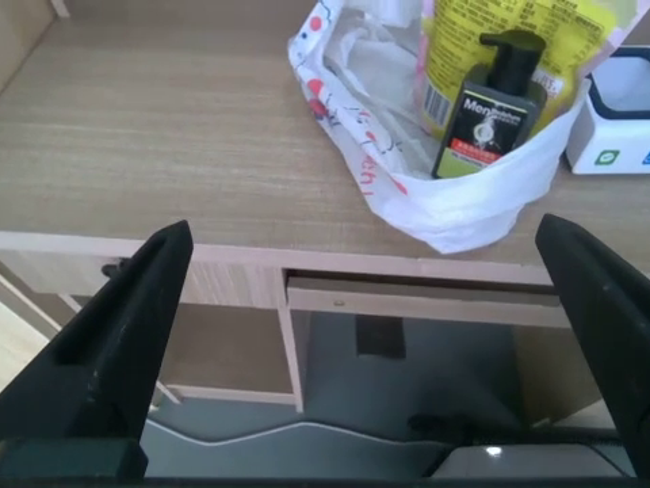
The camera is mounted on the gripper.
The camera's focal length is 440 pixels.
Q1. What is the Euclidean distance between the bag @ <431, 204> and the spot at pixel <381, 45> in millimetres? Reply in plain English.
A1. In the real scene, the bag @ <431, 204> and the spot at pixel <381, 45> are separated by 286mm, point to point.

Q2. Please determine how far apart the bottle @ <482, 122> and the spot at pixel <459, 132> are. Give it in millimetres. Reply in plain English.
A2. A string stretched from the bottle @ <482, 122> to the spot at pixel <459, 132> would measure 21mm.

